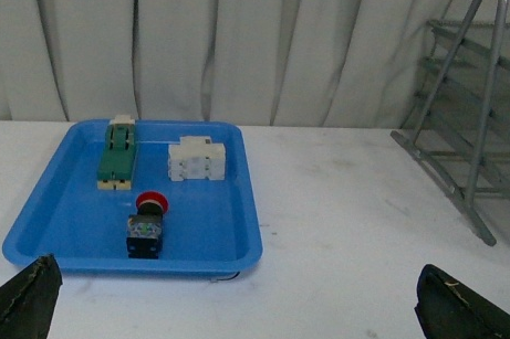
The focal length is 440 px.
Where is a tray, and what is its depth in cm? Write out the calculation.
Position in the image: (60, 240)
Edges: (32, 192), (255, 203)
Span in pixels = √((255 - 32)² + (203 - 192)²) = 223 px
True span ≈ 26.5 cm
Distance = focal length × true span / span in pixels = 440 × 26.5 / 223 = 52.3 cm
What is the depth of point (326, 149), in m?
0.70
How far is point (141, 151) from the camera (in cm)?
68.9
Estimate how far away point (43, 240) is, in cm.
50.1
